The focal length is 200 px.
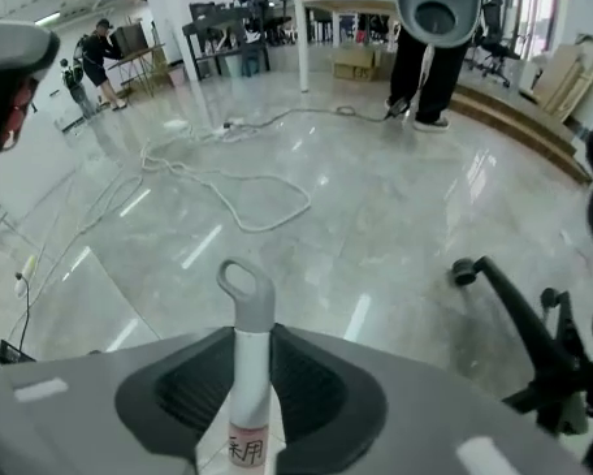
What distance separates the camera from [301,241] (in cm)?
54.3

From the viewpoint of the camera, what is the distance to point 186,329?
396mm

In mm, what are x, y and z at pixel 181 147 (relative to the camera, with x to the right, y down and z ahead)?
(-626, -508, 911)

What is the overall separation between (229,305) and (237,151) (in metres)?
0.702

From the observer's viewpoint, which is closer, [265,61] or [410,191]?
[410,191]

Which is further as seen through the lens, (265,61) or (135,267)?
(265,61)

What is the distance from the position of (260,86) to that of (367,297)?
81.36 inches

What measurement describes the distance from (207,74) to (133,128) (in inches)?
82.53

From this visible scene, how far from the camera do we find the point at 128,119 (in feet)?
5.344

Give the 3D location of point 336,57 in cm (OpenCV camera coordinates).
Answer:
(48.0, -178.5, 157.8)

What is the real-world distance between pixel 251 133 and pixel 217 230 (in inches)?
25.64

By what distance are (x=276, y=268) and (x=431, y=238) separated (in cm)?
46.2

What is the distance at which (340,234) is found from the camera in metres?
0.556

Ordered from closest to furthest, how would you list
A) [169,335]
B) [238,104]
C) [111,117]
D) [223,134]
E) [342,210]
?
[169,335]
[342,210]
[223,134]
[238,104]
[111,117]

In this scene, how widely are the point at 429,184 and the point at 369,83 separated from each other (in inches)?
62.02

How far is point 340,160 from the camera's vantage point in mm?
770

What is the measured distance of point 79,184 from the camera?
817 mm

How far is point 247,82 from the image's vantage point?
180.7cm

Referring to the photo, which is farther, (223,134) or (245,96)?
(245,96)

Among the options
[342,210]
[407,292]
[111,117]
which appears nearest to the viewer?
[407,292]

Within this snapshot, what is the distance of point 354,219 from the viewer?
59.0 centimetres

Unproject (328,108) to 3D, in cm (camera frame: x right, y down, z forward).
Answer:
(23.0, -81.9, 113.8)

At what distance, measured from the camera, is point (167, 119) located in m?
1.303
